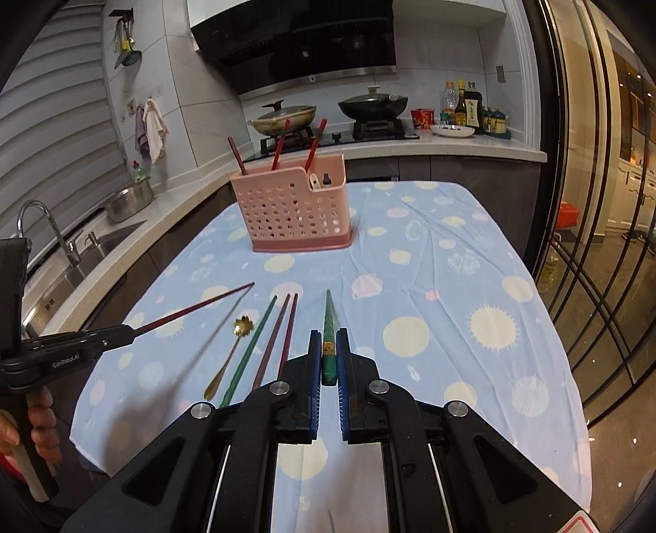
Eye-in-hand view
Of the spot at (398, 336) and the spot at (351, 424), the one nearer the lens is the spot at (351, 424).
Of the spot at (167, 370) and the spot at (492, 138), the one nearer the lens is the spot at (167, 370).
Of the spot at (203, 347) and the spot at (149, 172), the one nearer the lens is the spot at (203, 347).
